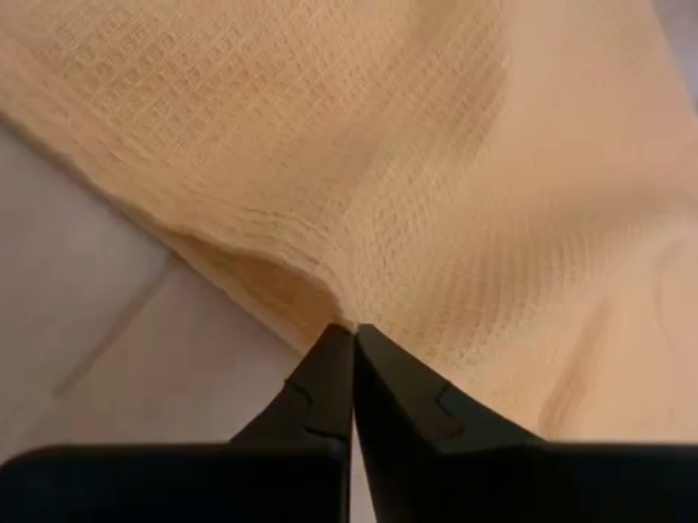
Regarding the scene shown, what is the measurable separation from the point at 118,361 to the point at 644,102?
0.937 feet

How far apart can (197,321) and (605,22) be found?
0.791 feet

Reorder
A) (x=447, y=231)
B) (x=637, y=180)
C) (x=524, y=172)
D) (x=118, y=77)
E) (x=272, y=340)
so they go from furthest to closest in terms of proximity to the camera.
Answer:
1. (x=637, y=180)
2. (x=524, y=172)
3. (x=447, y=231)
4. (x=272, y=340)
5. (x=118, y=77)

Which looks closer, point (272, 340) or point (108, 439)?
point (108, 439)

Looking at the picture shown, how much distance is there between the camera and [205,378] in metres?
0.115

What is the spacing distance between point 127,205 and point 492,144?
13.4 centimetres

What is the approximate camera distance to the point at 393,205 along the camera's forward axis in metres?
0.150

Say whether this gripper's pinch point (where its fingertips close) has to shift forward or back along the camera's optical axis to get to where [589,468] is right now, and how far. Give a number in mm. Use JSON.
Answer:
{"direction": "back", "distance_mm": 73}

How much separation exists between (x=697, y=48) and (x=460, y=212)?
263 millimetres

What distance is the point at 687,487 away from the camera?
0.038m

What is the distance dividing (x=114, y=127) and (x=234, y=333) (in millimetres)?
58

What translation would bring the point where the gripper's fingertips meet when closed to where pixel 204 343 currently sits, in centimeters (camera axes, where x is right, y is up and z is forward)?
(-3.7, -0.1, 0.6)

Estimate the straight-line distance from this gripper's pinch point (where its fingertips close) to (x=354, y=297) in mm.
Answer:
32

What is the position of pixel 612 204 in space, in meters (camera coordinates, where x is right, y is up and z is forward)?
(0.125, 0.027, 0.235)

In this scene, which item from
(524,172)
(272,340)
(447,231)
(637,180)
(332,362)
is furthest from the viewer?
(637,180)

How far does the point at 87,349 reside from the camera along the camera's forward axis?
0.098 m

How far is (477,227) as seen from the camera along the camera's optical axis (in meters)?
0.177

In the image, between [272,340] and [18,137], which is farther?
[272,340]

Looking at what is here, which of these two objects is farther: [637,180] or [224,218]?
[637,180]

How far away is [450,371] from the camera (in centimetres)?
16.1

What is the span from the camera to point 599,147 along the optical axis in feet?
0.771

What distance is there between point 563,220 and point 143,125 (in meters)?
0.173

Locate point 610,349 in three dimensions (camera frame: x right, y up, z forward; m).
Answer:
(0.123, -0.042, 0.233)

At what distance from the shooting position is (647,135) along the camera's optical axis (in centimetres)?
26.6

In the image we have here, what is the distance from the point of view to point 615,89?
0.246 metres

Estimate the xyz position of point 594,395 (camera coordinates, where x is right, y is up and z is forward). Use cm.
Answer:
(11.0, -6.1, 22.2)

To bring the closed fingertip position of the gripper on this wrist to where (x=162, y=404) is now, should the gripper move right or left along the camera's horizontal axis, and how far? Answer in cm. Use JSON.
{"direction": "left", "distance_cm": 4.5}
